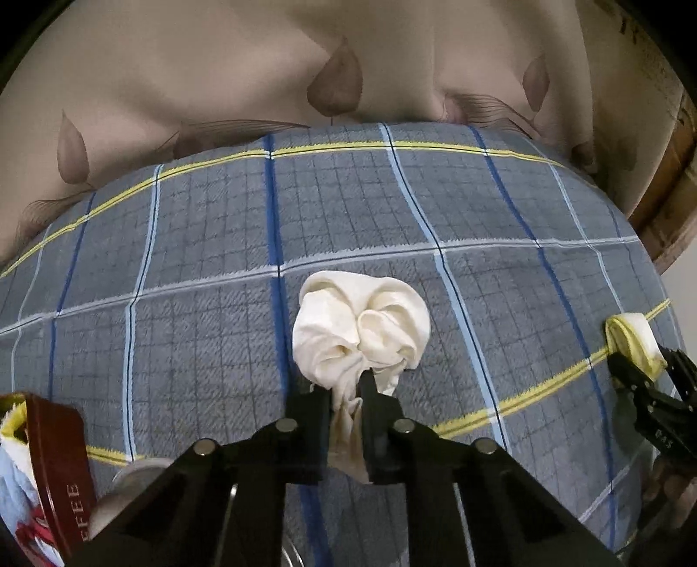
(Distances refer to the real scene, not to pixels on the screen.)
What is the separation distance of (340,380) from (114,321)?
0.519 feet

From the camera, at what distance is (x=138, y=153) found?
0.582 feet

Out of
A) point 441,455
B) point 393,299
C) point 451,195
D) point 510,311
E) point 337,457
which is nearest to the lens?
point 441,455

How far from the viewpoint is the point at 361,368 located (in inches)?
4.24

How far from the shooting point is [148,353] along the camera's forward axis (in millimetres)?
125

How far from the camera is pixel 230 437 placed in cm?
10.9

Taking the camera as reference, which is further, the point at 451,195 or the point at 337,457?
the point at 451,195

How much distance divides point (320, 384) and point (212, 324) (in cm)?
7.6

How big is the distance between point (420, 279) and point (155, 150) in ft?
0.88

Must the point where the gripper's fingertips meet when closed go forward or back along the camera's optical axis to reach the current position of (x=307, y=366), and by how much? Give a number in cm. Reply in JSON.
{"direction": "back", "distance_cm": 2.9}

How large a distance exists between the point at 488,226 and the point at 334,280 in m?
0.14

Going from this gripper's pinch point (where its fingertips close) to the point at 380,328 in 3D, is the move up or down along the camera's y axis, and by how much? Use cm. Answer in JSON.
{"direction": "up", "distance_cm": 2.2}

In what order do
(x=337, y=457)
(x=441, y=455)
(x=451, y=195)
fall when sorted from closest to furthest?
1. (x=441, y=455)
2. (x=337, y=457)
3. (x=451, y=195)

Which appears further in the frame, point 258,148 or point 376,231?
point 258,148

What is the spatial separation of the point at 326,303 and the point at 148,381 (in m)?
0.11

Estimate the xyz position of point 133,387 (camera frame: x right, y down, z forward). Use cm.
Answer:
(-12.3, 5.1, 11.4)

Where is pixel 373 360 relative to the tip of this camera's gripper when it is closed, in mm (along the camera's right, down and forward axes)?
(13, -9, -17)

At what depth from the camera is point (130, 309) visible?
13.6 centimetres

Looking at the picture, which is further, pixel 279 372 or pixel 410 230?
pixel 410 230

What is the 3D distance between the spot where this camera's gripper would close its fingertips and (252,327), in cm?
5.3

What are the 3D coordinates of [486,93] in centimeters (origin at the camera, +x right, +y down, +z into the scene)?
(16.1, -23.3, 20.2)

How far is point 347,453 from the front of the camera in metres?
0.09

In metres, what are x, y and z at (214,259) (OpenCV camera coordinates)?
(-0.083, -0.026, 0.156)

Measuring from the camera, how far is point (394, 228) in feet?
0.57

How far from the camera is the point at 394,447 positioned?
7.2 cm

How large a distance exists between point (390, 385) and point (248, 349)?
0.07m

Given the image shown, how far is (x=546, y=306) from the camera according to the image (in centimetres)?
15.0
